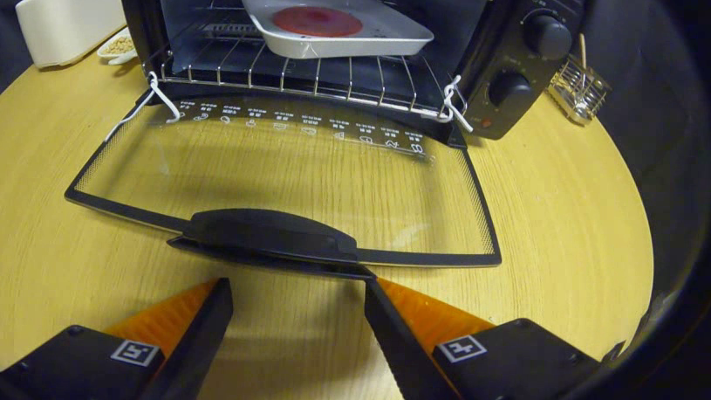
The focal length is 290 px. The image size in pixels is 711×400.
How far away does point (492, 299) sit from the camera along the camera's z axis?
0.187m

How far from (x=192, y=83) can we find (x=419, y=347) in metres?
0.247

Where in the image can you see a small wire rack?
[579,89]

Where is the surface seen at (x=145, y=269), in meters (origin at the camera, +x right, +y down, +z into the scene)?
(-0.132, 0.057, 0.144)

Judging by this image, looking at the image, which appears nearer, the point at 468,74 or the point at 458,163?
the point at 468,74

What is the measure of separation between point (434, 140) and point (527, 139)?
151 millimetres

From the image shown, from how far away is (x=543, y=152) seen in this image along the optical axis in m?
0.296

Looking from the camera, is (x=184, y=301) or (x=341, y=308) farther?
(x=341, y=308)

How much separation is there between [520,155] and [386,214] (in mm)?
193

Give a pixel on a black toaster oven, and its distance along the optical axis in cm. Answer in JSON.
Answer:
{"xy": [523, 79], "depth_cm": 17.5}

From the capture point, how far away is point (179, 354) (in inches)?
2.75

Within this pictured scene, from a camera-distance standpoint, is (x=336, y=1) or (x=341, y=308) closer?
(x=341, y=308)

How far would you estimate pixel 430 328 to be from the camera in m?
0.101

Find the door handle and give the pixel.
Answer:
(266, 235)

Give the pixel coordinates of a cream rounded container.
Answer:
(70, 23)

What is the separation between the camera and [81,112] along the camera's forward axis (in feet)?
0.597

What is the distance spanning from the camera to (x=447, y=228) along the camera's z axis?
0.207 metres

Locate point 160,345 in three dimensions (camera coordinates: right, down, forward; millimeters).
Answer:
(-64, 63, 71)

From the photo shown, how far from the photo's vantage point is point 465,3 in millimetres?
150

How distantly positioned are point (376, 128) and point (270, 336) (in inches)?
8.10

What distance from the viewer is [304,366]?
141 millimetres
